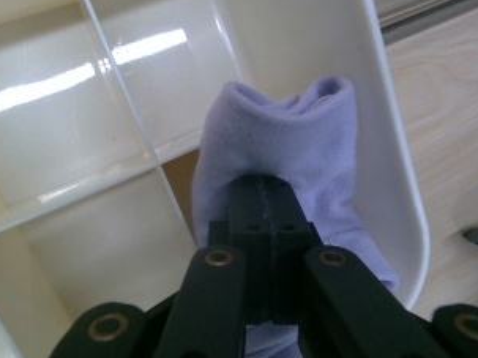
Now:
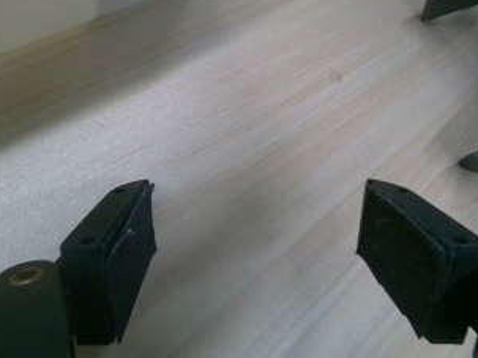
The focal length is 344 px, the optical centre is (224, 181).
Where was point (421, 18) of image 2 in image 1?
[461, 235]
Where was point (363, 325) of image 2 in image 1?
out of view
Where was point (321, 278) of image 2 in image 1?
out of view
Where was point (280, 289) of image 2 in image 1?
out of view
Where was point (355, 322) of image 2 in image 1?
out of view
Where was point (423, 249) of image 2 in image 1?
on the gripper
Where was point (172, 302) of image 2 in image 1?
out of view
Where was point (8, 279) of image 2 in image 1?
on the gripper
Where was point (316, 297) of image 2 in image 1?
out of view
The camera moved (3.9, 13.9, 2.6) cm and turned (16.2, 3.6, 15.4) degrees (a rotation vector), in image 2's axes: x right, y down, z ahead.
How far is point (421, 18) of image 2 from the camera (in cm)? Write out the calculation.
In image 1: (461, 235)
Lens distortion: small
With the camera's turn undone = (461, 235) rotated by (-16.2, -3.6, -15.4) degrees = (462, 270)
Shift in y = 270 - 18 = 252 px
Pixels from centre = 270 - 181 = 89 px
Depth = (focal length * move down - pixels from centre * move ahead) / shift = (344 * 13.9 - 89 * 2.6) / 252 = (4781.6 - 231.4) / 252 = 4550.2 / 252 = 18.1 cm
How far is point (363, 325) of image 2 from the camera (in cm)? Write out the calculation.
In image 1: out of view, so can't triangulate
Depth by eye ≈ 12.7 cm
